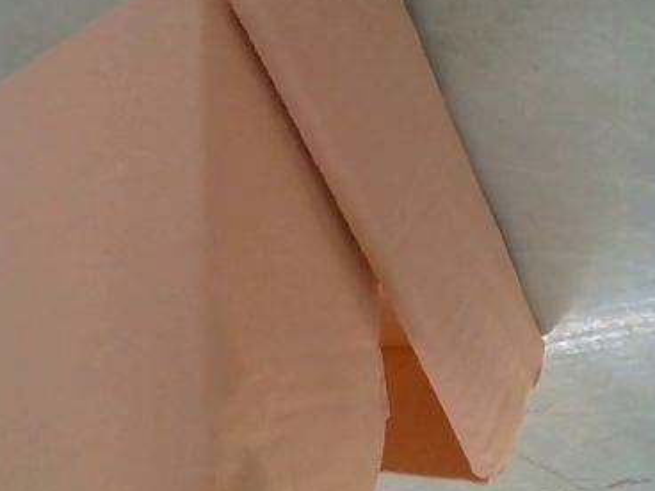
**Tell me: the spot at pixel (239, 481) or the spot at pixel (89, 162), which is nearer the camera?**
The spot at pixel (239, 481)

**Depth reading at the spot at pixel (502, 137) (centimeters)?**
Approx. 14.3 centimeters

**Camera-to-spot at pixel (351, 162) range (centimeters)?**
Approx. 10.9 centimeters

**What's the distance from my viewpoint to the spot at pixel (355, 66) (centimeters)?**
Approx. 11.4 centimeters

